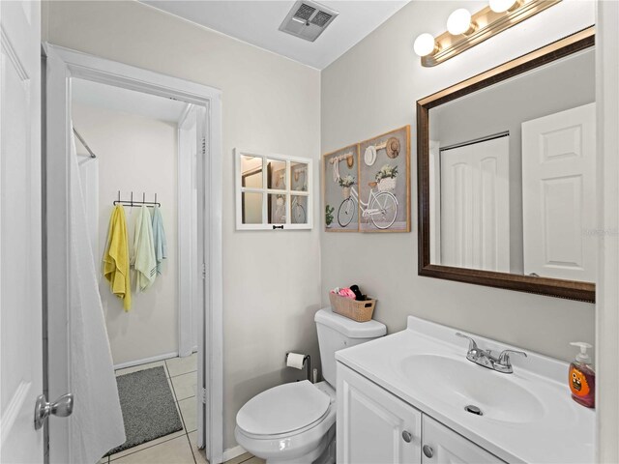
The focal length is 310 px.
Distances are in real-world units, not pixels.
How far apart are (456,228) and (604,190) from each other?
3.07 feet

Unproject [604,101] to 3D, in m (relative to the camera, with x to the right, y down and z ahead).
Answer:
(0.40, -0.18, 0.42)

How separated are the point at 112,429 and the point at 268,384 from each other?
0.84 metres

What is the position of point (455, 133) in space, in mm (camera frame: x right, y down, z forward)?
(621, -419, 1322)

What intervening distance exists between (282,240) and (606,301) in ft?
5.43

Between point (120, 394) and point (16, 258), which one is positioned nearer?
point (16, 258)

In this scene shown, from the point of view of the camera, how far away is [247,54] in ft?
5.97

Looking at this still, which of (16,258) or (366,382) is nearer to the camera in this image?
(16,258)

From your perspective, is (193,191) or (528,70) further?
(193,191)

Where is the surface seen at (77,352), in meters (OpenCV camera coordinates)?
(-1.09, 0.57, 1.46)

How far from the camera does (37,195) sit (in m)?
0.69

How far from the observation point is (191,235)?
315cm

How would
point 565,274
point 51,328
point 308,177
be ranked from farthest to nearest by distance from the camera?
point 308,177 → point 51,328 → point 565,274

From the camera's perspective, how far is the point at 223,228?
5.77ft

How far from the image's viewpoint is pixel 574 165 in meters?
0.98

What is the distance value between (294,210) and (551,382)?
1485 millimetres

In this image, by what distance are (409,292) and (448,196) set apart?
49 centimetres

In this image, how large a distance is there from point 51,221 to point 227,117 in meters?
0.98

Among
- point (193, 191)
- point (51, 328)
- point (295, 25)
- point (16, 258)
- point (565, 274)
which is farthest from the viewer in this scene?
point (193, 191)

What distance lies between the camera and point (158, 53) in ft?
5.13

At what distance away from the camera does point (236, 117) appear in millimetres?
1787

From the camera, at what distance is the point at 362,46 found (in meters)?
1.76

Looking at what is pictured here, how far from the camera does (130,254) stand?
289 cm
